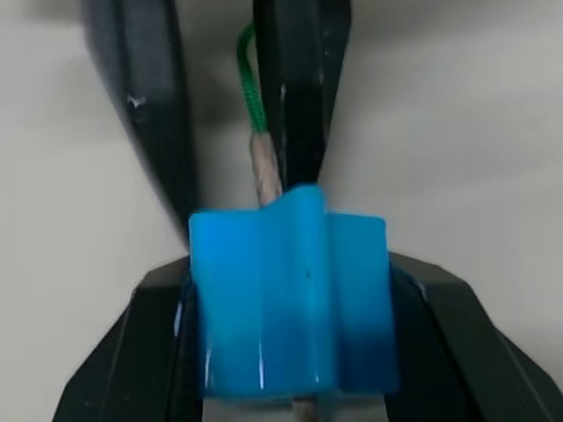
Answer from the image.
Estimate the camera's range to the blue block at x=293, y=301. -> Around 8 centimetres.
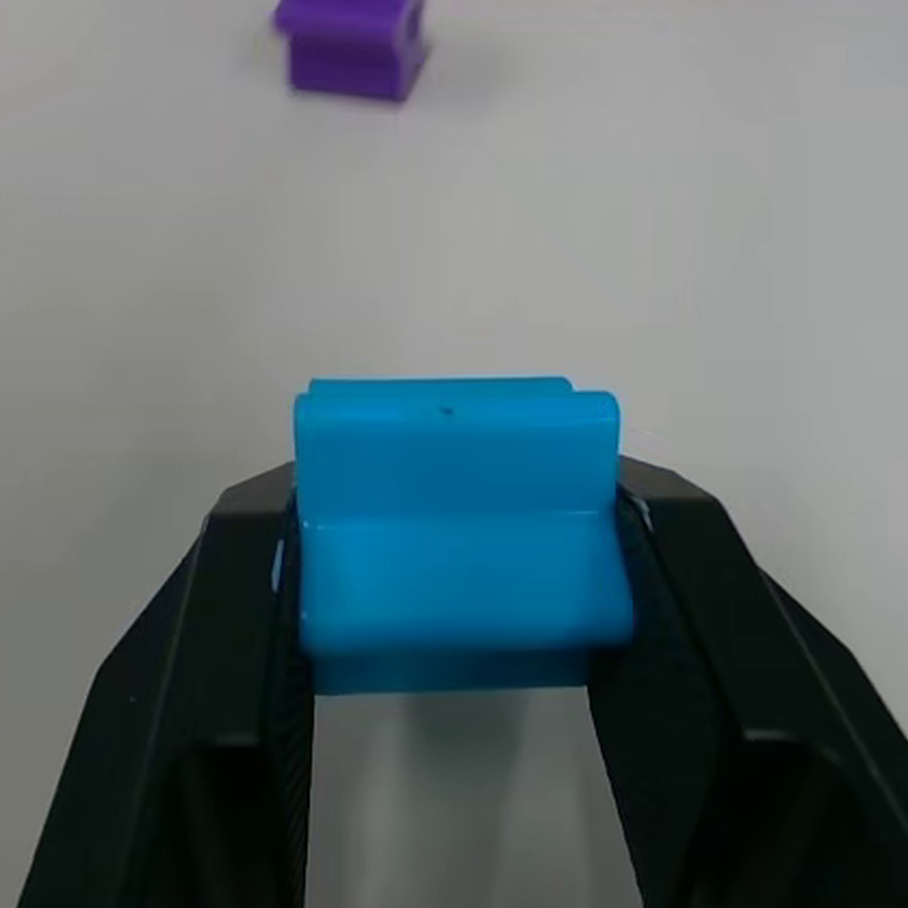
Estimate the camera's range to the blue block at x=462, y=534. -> Around 8 centimetres.
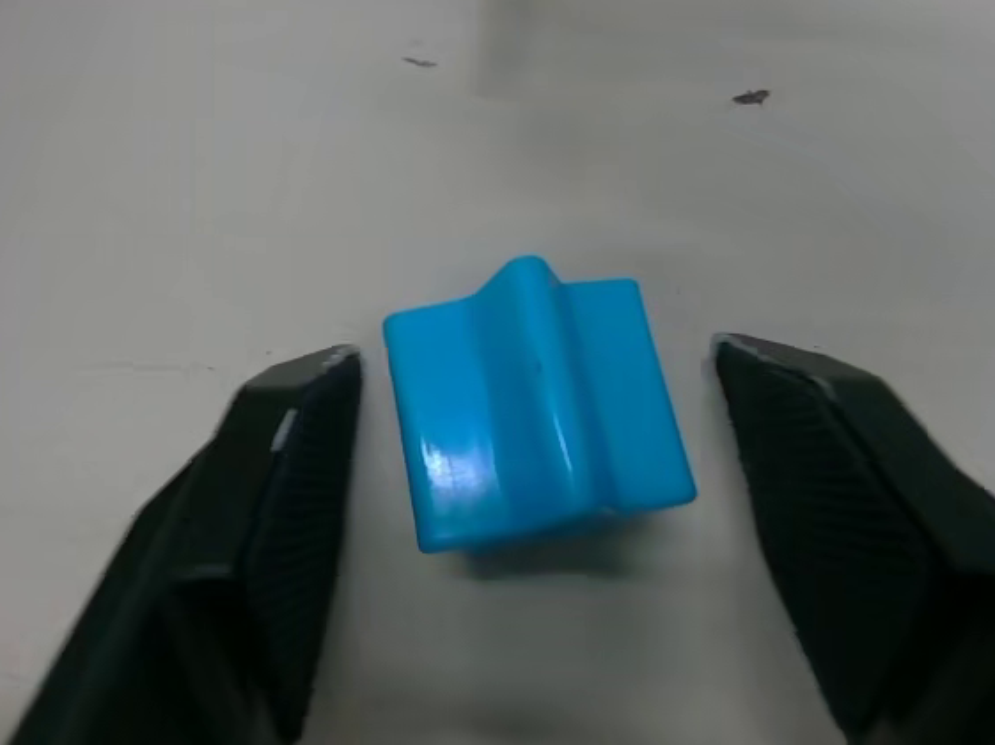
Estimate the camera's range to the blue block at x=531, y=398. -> Around 8 centimetres.
